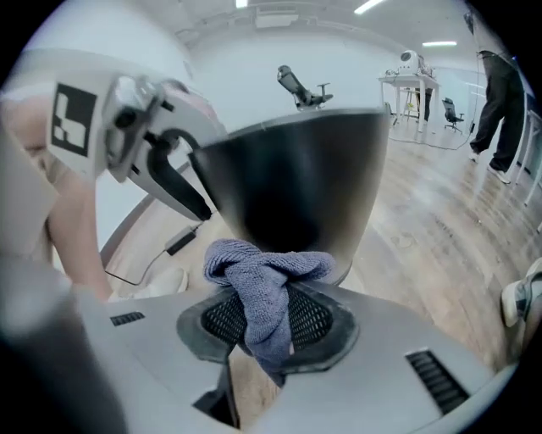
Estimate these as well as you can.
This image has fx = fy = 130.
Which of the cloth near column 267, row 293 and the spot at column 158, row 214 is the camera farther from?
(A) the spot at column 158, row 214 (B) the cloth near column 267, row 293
(A) the spot at column 158, row 214
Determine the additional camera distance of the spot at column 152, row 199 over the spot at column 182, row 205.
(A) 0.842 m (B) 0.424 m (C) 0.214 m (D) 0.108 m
(A) 0.842 m
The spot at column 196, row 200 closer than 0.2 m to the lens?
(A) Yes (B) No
(A) Yes
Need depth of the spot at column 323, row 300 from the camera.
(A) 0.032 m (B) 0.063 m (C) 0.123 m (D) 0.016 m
(B) 0.063 m
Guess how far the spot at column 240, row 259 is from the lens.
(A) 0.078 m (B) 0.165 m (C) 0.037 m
(A) 0.078 m
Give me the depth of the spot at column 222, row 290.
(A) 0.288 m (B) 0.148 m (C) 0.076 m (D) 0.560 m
(C) 0.076 m
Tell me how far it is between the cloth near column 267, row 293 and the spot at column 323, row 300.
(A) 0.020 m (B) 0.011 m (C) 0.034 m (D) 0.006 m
(C) 0.034 m
